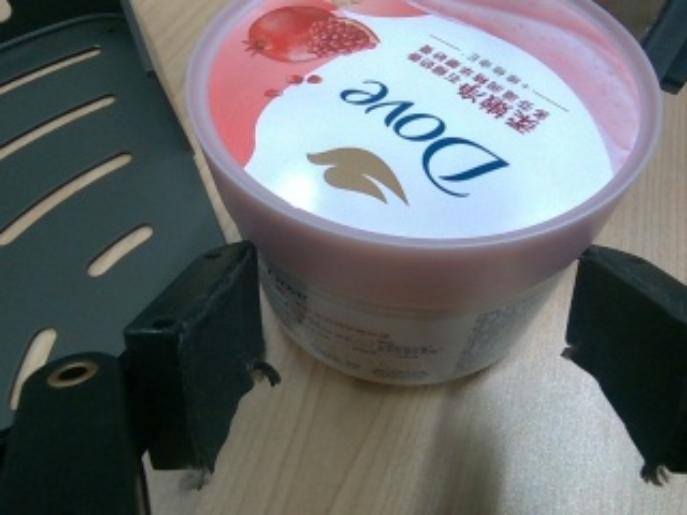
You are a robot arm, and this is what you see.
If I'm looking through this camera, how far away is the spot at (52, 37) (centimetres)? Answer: 23.9 centimetres
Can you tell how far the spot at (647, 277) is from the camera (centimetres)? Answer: 7.4 centimetres
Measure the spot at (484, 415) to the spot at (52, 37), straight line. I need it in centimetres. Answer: 26.3 centimetres
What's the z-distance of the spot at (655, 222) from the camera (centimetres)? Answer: 16.2 centimetres
